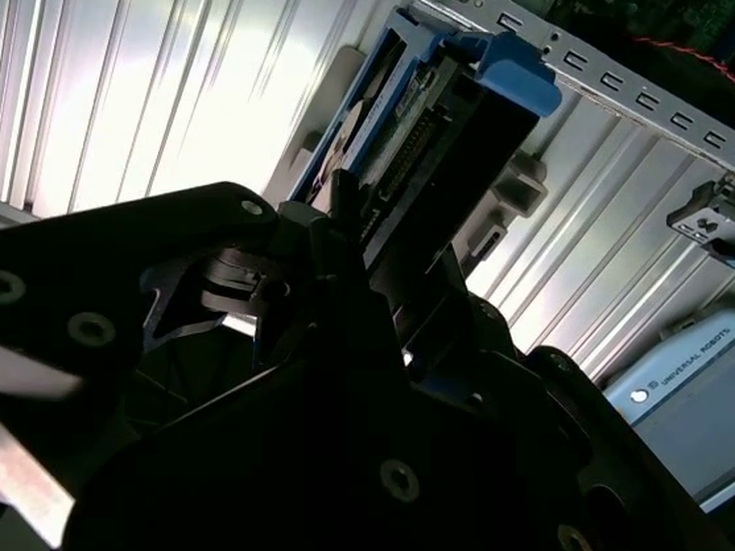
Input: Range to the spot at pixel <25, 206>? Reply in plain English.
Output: Looks like 47.9 cm.
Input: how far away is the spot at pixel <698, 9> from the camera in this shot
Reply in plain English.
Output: About 38.1 cm from the camera.
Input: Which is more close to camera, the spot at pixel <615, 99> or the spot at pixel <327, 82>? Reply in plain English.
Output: Looks like the spot at pixel <615, 99>.
